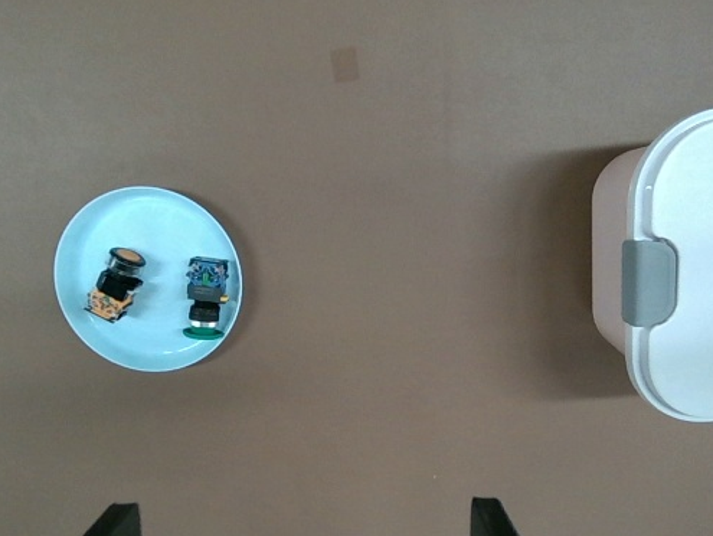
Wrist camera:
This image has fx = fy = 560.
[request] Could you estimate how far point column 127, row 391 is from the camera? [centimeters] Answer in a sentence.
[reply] I'd say 57.6 cm.
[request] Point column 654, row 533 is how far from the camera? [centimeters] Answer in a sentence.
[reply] It's 60.9 cm away.
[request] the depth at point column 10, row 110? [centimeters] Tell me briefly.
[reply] 52.8 cm or so.
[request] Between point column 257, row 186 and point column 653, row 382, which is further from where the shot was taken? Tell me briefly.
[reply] Probably point column 257, row 186.
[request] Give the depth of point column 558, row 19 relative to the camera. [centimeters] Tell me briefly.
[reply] Around 52.4 cm.
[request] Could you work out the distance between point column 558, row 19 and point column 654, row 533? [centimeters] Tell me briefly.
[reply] 55.1 cm
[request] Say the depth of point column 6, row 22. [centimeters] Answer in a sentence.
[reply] I'd say 51.6 cm.
